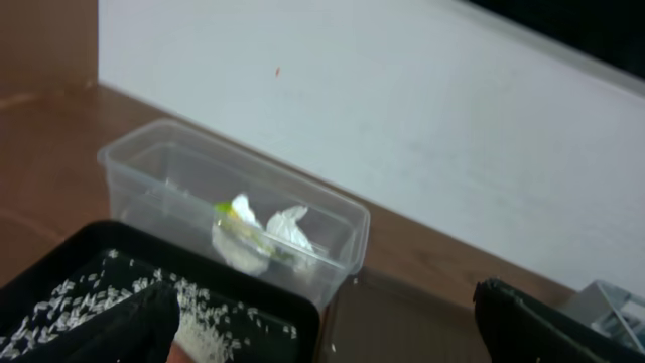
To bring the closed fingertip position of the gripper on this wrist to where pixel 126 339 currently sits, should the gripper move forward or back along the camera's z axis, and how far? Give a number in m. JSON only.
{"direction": "back", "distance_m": 0.024}

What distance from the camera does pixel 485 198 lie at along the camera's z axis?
0.62 m

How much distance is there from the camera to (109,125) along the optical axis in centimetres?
56.5

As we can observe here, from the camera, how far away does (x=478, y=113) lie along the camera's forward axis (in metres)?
0.55

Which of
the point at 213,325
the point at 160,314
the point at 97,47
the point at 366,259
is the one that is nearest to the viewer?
the point at 160,314

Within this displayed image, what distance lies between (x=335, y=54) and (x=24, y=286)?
1.639 feet

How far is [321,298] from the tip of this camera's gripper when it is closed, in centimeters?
31.7

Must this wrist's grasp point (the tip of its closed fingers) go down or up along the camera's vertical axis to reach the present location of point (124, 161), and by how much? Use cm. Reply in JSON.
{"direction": "up", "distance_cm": 5.9}

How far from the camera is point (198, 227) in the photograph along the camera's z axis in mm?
370

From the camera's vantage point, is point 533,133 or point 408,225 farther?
point 408,225

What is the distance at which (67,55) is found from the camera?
0.59m

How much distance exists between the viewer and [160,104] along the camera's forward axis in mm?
671

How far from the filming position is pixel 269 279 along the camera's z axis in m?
0.39

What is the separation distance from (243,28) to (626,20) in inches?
22.64

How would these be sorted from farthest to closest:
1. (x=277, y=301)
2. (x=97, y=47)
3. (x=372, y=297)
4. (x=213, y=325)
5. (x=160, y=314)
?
1. (x=97, y=47)
2. (x=372, y=297)
3. (x=277, y=301)
4. (x=213, y=325)
5. (x=160, y=314)

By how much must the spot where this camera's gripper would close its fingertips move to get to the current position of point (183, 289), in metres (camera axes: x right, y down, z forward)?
(-0.159, 0.088, 0.274)

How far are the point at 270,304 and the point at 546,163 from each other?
20.52 inches

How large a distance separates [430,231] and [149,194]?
513 millimetres

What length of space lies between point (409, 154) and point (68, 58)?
652 millimetres

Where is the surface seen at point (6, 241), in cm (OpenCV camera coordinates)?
(-33.8, 6.3, 34.4)

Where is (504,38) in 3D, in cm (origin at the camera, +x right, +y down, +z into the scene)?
(27.6, -22.0, 49.9)

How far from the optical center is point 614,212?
0.59 metres

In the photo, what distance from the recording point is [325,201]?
46.6 centimetres

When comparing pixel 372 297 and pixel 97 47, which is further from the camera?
pixel 97 47

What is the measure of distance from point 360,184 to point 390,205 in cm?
7.7

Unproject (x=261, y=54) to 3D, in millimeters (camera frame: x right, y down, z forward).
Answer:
(-113, -227, 582)
